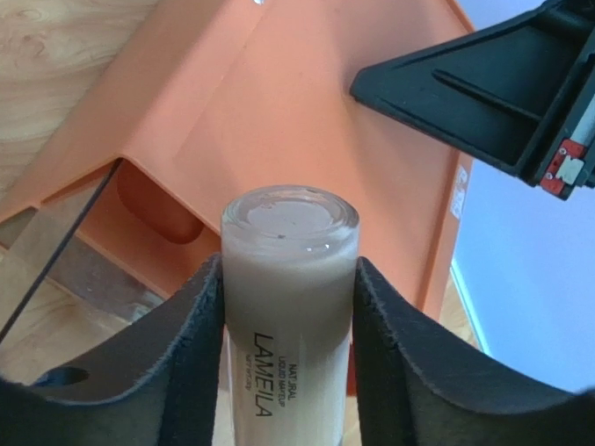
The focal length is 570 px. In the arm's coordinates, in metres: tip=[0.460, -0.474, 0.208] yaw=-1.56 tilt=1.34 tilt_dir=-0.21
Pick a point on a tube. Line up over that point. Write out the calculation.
Tube: pixel (290, 224)
Going straight down, the gripper lands at: (29, 337)
Error right in the image ≈ -0.016 m (measured in the arm's xy plane; from this camera angle, the point appears right of the landing spot)
Error up in the image ≈ 0.004 m
Image right, in the arm's axes = (cos(yaw), sin(yaw)) = (cos(-1.56), sin(-1.56)) = (0.011, -1.000)
Image up, in the arm's axes = (-sin(yaw), cos(yaw)) = (1.000, 0.011)
Move = error right × image right + error up × image up = -0.016 × (0.011, -1.000) + 0.004 × (1.000, 0.011) = (0.004, 0.016) m
New position = tip + move = (0.460, -0.474) + (0.004, 0.016) = (0.464, -0.458) m
Distance to move = √(0.004² + 0.016²) = 0.016 m
Already lined up (within 0.02 m)? 0.016 < 0.02, so yes
